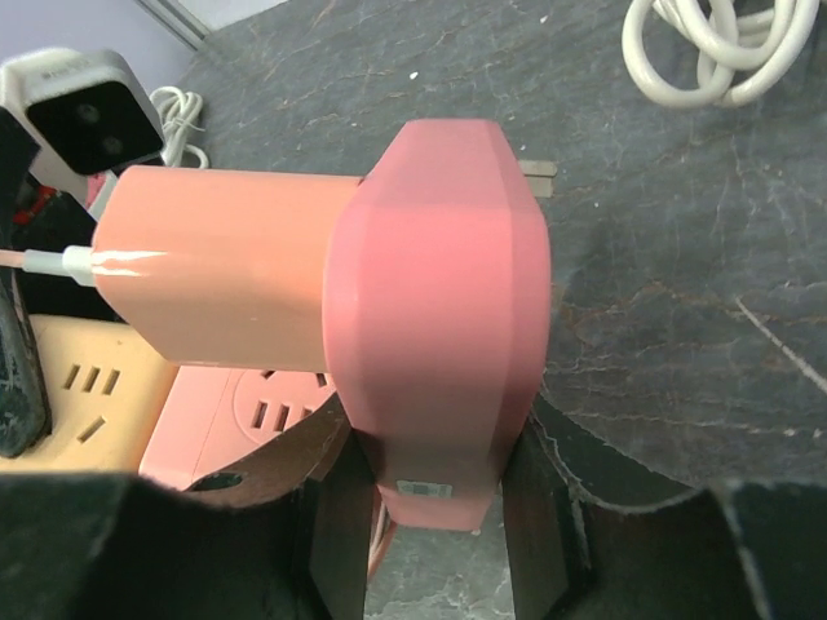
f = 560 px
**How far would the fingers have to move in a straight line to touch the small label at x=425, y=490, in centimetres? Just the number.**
3.6

